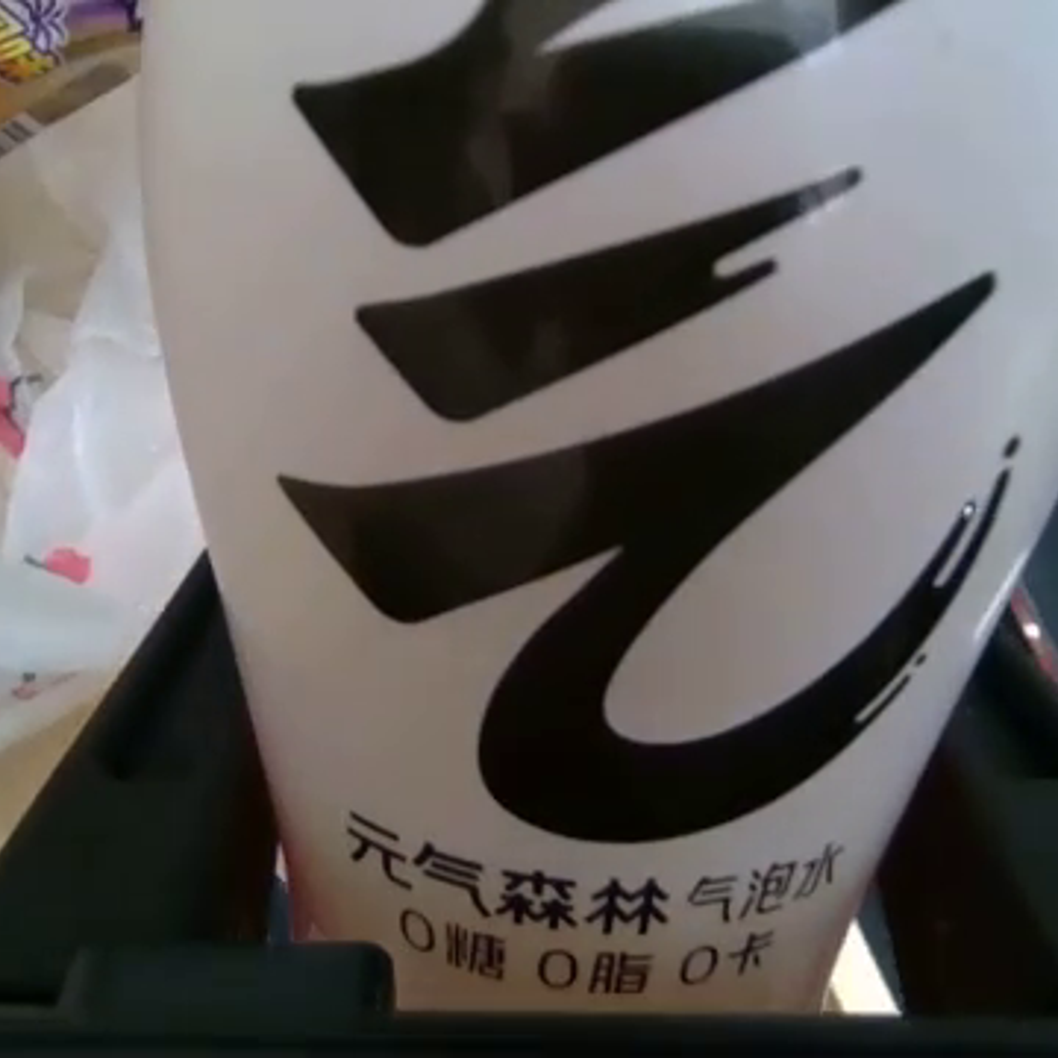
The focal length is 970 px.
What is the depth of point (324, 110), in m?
0.050
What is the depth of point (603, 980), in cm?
7.8
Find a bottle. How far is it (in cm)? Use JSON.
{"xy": [648, 277], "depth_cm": 5.1}
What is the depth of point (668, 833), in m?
0.070
